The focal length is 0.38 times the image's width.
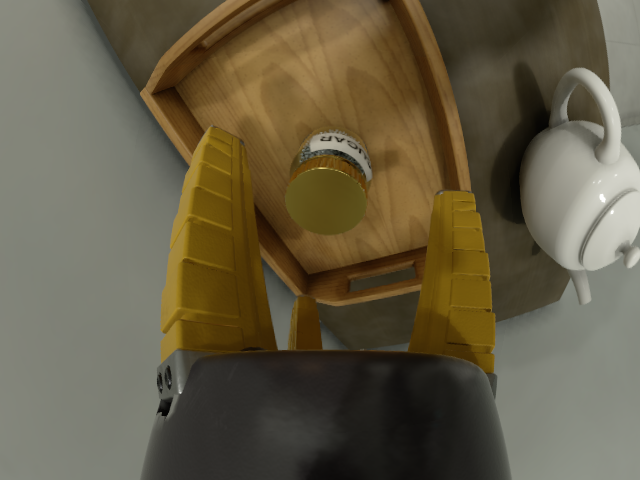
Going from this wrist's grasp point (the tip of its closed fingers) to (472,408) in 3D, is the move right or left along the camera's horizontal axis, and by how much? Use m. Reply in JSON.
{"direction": "right", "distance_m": 0.018}

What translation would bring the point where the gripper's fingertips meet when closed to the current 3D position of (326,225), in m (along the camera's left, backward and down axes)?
(0.000, -0.035, -0.002)

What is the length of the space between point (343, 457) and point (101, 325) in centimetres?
20.4

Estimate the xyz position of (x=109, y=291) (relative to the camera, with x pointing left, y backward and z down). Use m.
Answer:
(0.167, -0.142, 0.041)

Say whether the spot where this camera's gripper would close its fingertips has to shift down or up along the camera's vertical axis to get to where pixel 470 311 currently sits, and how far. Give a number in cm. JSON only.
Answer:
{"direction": "down", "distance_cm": 3.0}

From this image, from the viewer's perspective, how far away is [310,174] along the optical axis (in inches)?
5.70

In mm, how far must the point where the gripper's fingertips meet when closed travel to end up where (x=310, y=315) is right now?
55

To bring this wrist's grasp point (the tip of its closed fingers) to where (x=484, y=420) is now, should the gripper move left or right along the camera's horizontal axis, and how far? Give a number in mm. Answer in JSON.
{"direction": "right", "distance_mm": 21}

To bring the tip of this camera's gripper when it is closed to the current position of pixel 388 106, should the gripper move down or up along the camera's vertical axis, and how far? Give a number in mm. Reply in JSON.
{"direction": "up", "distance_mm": 100}

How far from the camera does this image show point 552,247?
5.59 inches

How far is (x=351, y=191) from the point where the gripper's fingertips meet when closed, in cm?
3.0

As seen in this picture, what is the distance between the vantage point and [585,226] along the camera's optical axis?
0.105m

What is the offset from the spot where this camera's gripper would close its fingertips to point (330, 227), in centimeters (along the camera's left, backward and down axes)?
(-0.3, -3.6, 0.0)

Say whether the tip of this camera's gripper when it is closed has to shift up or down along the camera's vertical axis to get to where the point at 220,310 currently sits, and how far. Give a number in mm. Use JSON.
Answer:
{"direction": "down", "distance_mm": 23}

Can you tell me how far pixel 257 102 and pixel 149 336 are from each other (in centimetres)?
22.2

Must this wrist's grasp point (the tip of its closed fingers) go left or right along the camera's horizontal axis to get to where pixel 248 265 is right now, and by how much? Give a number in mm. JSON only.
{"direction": "left", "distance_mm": 24}

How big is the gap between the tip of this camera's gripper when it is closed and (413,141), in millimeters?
123

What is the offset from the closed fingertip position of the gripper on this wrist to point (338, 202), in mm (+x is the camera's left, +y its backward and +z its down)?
(-7, -21, -16)

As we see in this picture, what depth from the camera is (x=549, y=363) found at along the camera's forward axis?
0.292 meters

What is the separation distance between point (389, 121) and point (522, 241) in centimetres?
25.1
